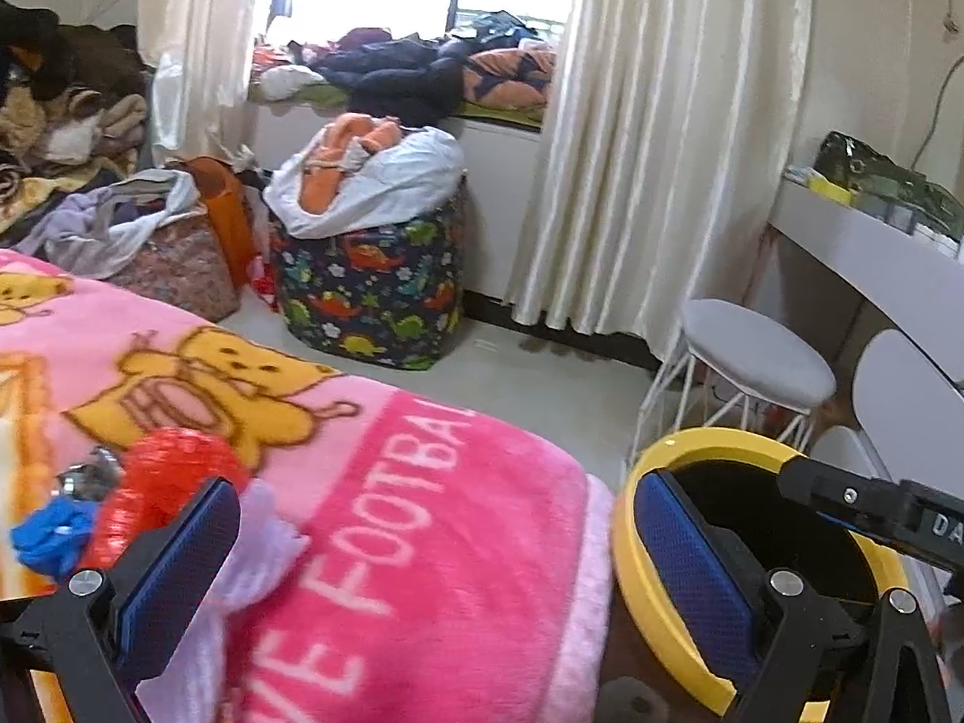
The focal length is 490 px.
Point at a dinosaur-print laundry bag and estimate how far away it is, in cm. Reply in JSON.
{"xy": [376, 294], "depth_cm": 117.2}
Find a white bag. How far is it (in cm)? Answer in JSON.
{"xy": [406, 180], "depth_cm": 105.2}
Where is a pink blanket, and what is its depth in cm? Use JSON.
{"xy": [420, 671], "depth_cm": 19.7}
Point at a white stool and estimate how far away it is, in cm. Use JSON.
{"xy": [767, 361], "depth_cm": 70.0}
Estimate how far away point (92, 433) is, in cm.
27.2
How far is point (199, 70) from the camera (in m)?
1.309
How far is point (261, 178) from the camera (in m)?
1.583
